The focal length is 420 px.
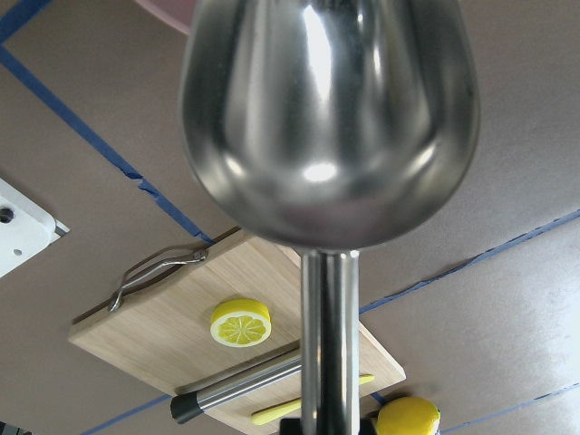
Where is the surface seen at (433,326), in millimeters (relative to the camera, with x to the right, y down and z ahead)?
(171, 133, 504)

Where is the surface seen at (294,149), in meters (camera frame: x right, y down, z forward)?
(0.001, -0.013, 0.081)

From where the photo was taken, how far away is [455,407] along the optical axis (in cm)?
65.5

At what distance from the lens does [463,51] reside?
0.300 feet

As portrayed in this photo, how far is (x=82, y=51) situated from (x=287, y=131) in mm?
242

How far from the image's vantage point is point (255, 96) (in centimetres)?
8.1

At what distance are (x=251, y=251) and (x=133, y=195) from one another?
0.108 meters

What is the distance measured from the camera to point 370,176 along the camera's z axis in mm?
83

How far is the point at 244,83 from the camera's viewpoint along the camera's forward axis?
0.081 metres

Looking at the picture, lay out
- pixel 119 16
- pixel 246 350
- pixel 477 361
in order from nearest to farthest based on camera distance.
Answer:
1. pixel 119 16
2. pixel 246 350
3. pixel 477 361

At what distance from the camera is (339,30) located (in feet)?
0.245

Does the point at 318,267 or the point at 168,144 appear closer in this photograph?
the point at 318,267

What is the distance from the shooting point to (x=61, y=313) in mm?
416

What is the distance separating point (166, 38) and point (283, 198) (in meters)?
0.223

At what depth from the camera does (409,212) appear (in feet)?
0.299

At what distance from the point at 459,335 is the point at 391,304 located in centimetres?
12.5

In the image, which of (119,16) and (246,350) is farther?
(246,350)

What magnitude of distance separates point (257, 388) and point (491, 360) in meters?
0.326

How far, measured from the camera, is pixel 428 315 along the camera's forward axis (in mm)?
487

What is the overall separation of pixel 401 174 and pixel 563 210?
397mm

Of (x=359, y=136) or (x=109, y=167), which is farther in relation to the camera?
(x=109, y=167)

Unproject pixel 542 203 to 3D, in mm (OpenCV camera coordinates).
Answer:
(236, -12, 393)

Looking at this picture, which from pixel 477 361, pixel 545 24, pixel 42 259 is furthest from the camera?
pixel 477 361
